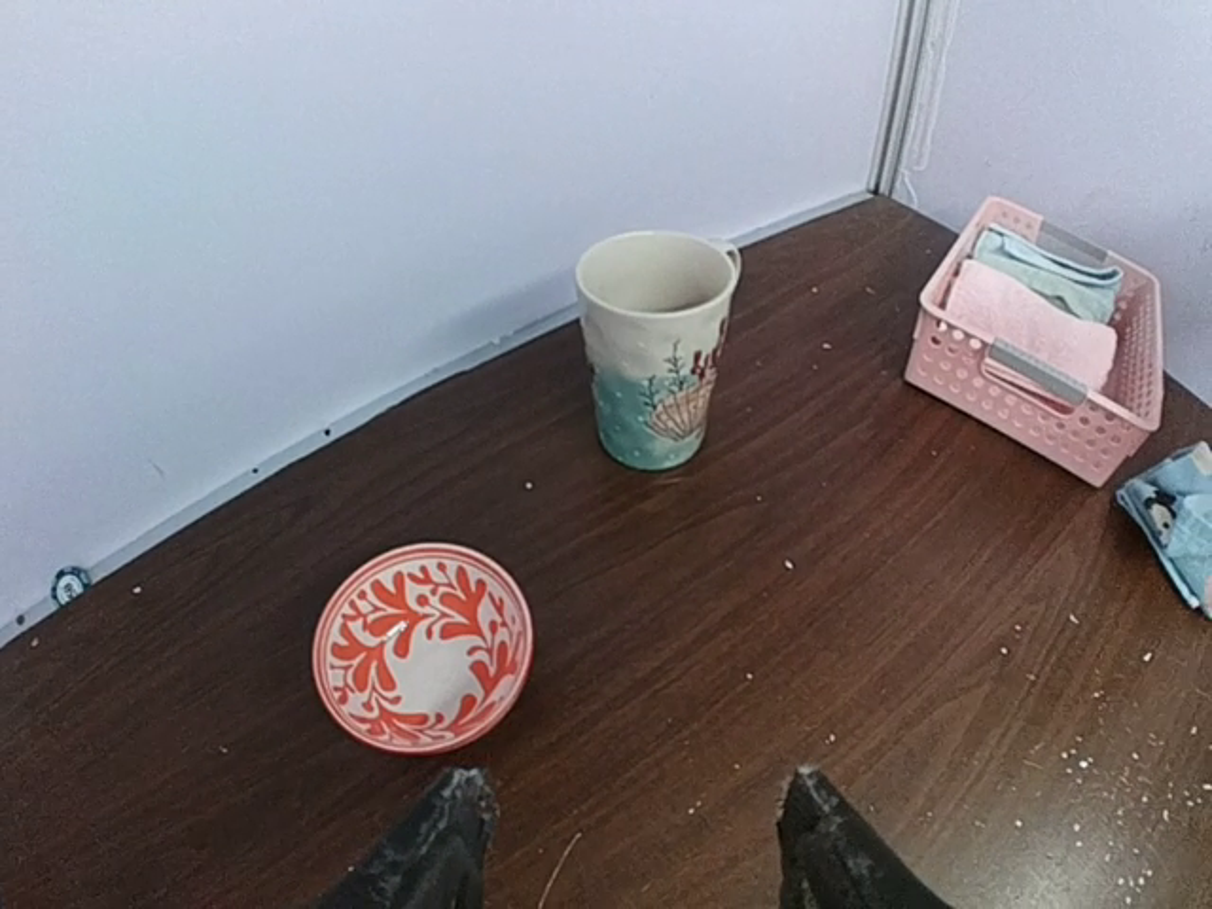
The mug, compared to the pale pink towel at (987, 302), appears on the left side in the image.
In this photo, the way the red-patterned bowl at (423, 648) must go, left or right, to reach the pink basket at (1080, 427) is right.
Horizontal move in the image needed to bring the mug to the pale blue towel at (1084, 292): right.
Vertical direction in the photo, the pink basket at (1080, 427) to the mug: up.
